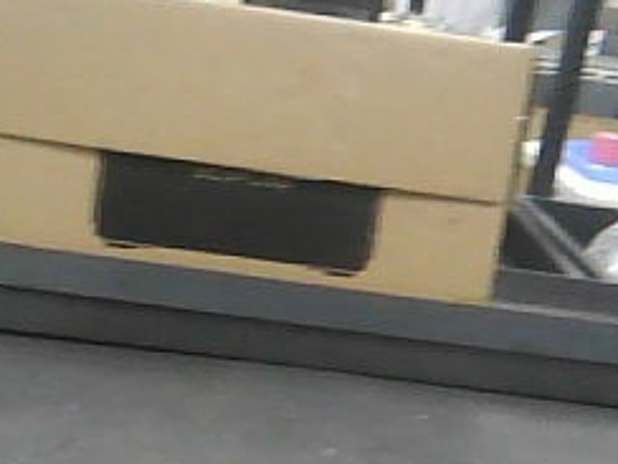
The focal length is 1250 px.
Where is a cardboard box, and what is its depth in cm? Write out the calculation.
Location: (143, 125)
Opposite edges: (224, 268), (259, 9)
Size in pixels = √((259 − 224)² + (268 − 9)²) = 261 px
Physical size ≈ 20.9 cm
Distance = focal length × physical size / size in pixels = 1250 × 20.9 / 261 = 100.1 cm
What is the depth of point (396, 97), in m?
1.01
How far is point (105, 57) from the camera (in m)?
0.99
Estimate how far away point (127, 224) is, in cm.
103.0
